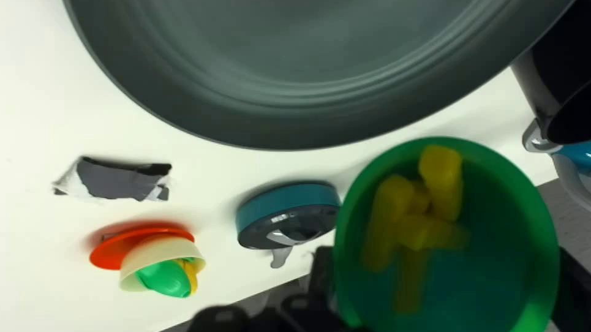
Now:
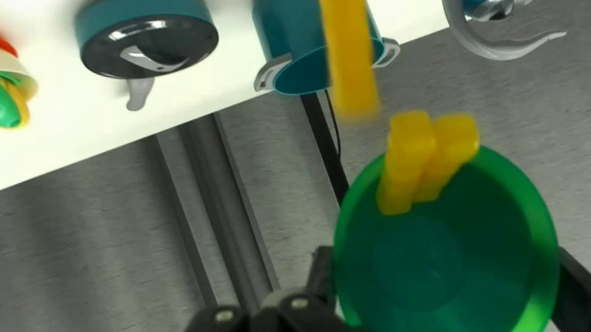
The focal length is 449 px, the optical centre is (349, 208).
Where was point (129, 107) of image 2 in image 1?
[272, 266]
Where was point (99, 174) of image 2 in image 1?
[248, 307]
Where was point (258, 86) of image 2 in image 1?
hidden
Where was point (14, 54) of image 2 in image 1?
[191, 240]
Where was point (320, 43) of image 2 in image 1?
hidden
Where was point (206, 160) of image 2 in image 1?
hidden
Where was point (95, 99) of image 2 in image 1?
[247, 260]
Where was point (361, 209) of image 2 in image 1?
moved
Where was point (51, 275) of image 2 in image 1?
out of view
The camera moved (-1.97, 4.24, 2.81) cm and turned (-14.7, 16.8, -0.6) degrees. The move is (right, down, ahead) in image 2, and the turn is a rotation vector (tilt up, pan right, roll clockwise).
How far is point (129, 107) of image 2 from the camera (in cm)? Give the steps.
Same point in image 1: (272, 266)
Lens distortion: small
With the camera's turn undone = (272, 266) rotated by (14.7, -16.8, 0.6) degrees = (124, 148)
Parallax in y = 148 - 107 = 41 px
Pixels from centre = 148 - 208 = -60 px
Depth = (focal length * move down - pixels from centre * move ahead) / parallax = (449 * 4.24 - (-60) * 2.81) / 41 = (1903.76 - (-168.6)) / 41 = 2072.36 / 41 = 50.5 cm
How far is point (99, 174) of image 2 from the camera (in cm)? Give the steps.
Same point in image 1: (248, 307)
Lens distortion: small
With the camera's turn undone = (248, 307) rotated by (14.7, -16.8, 0.6) degrees = (99, 192)
Parallax in y = 192 - 174 = 18 px
Pixels from centre = 192 - 208 = -16 px
Depth = (focal length * move down - pixels from centre * move ahead) / parallax = (449 * 4.24 - (-16) * 2.81) / 18 = (1903.76 - (-44.96)) / 18 = 1948.72 / 18 = 108.3 cm
